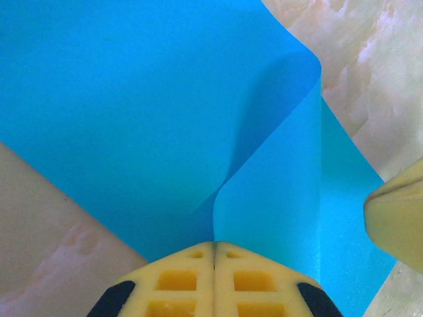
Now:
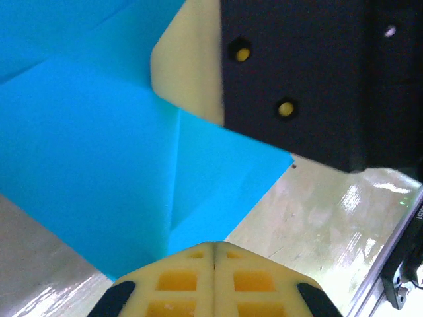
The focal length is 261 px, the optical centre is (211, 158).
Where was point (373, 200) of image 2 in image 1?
out of view
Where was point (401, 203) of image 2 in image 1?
out of view
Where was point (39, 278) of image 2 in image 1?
out of view
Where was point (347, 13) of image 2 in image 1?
out of view
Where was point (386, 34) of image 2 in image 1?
out of view
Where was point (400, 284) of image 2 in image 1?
out of view
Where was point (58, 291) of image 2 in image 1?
out of view
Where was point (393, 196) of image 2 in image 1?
out of view
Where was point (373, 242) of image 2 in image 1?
out of view
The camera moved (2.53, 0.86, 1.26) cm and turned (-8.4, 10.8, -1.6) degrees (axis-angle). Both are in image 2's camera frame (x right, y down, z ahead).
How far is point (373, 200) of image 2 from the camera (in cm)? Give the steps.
In image 1: out of view, so can't triangulate
Depth ≈ 21.8 cm
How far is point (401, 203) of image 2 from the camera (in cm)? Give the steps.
In image 1: out of view, so can't triangulate
Depth ≈ 25.6 cm
